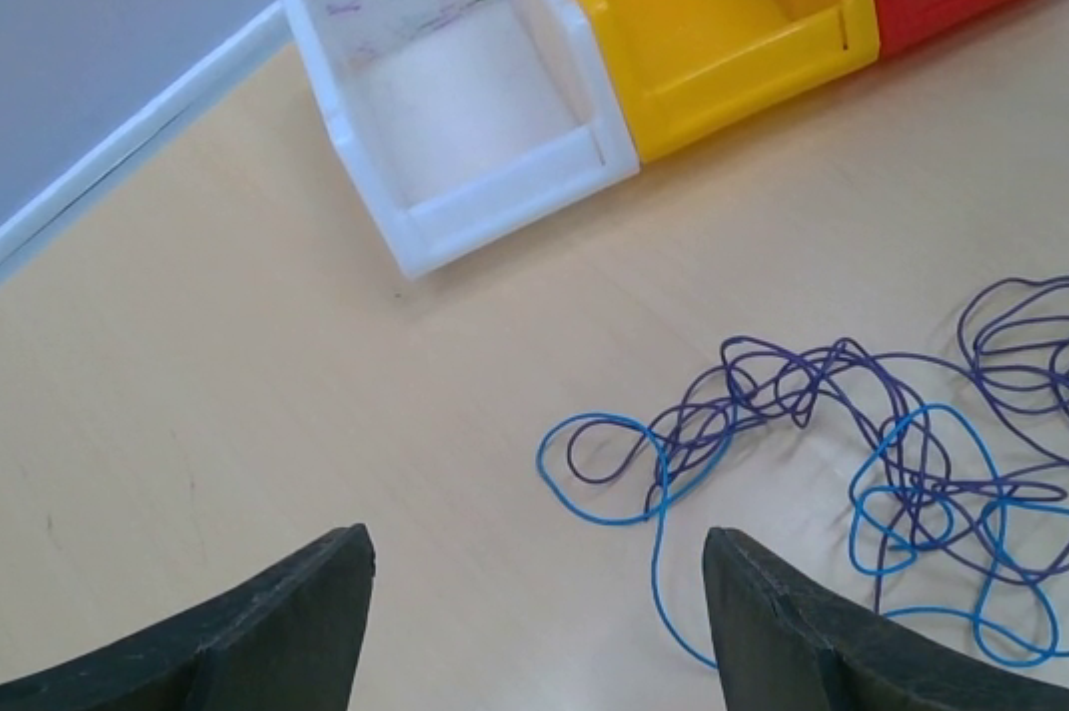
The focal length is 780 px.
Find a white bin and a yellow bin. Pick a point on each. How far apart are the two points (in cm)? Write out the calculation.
White bin: at (464, 90), depth ~ 42.6 cm
Yellow bin: at (810, 16), depth ~ 34.3 cm
Difference across the image ~ 16.4 cm
Depth difference = 42.6 - 34.3 = 8.3 cm
Distance = sqrt(difference across the image**2 + depth difference**2) = sqrt(16.4**2 + 8.3**2) = 18.4 cm
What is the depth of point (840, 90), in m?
0.383
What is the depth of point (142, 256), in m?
0.437
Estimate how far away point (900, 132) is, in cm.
37.0
